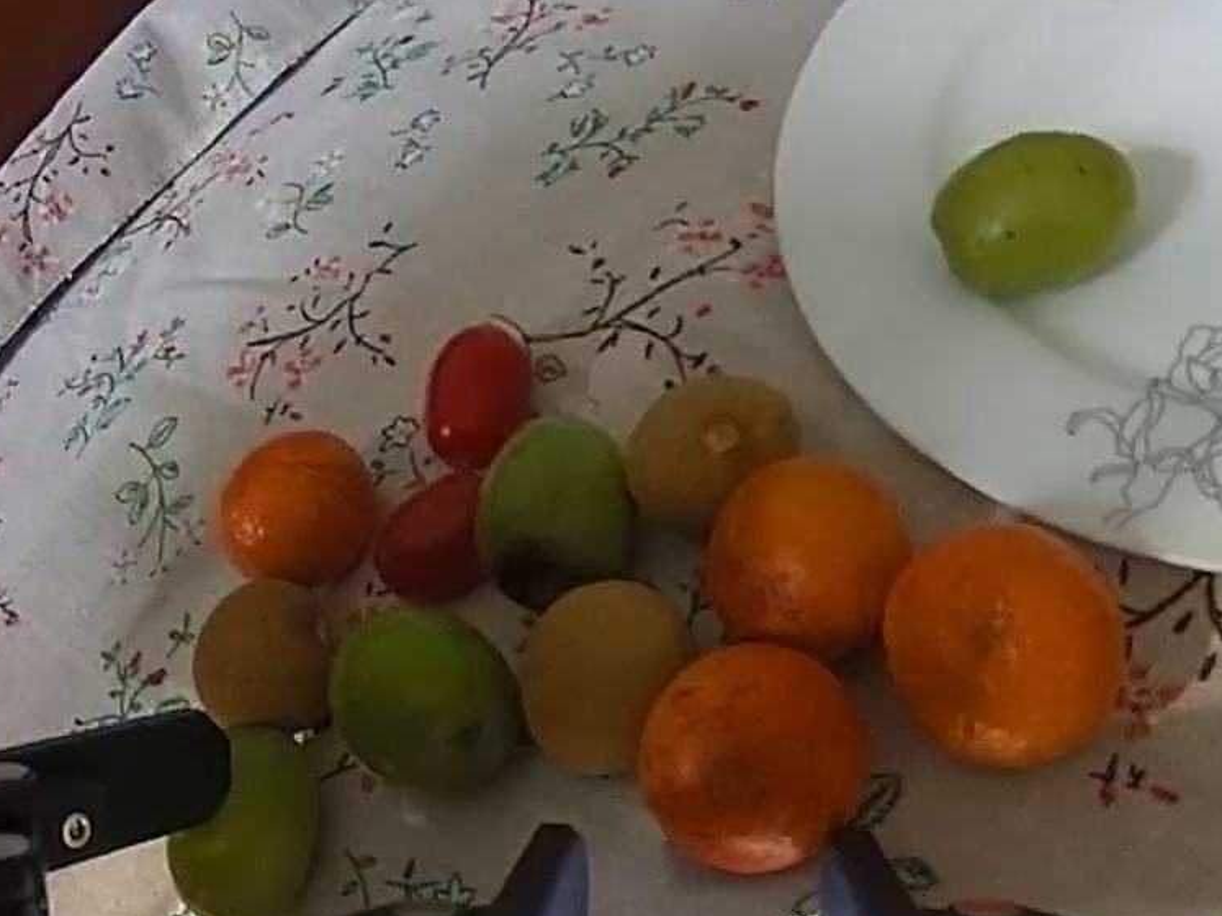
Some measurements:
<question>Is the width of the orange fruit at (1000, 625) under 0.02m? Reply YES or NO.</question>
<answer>NO.</answer>
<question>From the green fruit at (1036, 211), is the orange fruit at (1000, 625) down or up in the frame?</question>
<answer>Down.</answer>
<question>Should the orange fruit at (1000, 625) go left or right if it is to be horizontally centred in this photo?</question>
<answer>Left.</answer>
